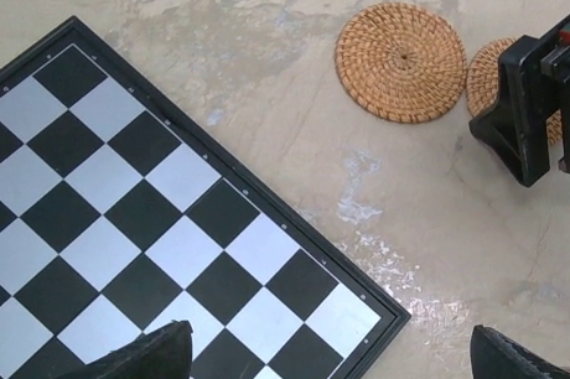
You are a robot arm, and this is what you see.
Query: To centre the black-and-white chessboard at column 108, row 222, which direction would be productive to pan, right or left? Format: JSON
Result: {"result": "left"}
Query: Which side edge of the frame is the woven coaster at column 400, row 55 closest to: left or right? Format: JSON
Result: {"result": "right"}
